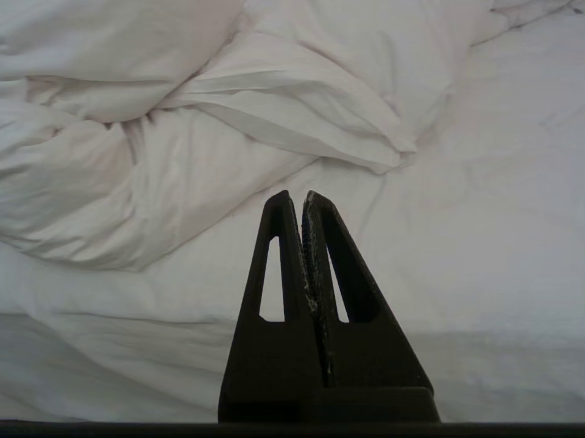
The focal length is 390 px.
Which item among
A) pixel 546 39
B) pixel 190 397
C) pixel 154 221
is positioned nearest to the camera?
pixel 154 221

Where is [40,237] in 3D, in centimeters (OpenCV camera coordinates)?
(-23.8, 1.8, 35.9)

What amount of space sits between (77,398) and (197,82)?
0.435 metres

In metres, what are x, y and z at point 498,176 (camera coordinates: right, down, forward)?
(0.273, -0.057, 0.541)

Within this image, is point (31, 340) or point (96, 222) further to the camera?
point (31, 340)

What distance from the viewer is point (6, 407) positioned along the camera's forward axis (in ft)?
1.698

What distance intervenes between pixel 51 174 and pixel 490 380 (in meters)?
0.474

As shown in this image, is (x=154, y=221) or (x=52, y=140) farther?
(x=154, y=221)

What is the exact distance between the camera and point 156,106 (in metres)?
0.451

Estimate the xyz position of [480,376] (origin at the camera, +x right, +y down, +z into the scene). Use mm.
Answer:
(194, 164, 417)

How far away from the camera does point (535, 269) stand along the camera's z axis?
42.9 centimetres

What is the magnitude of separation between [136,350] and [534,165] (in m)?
0.569

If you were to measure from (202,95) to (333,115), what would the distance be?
0.509 feet

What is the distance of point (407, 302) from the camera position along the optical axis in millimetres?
409

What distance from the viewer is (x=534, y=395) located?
0.423 meters

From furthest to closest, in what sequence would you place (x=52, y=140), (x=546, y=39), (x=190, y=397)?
(x=546, y=39)
(x=190, y=397)
(x=52, y=140)

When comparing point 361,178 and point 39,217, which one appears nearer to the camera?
point 39,217

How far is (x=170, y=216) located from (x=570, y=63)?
862 mm

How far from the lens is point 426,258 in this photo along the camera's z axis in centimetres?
43.6

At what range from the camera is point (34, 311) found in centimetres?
41.3

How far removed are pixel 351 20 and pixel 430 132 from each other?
209 millimetres

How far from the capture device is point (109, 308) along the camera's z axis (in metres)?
0.416

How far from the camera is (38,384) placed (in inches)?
19.32
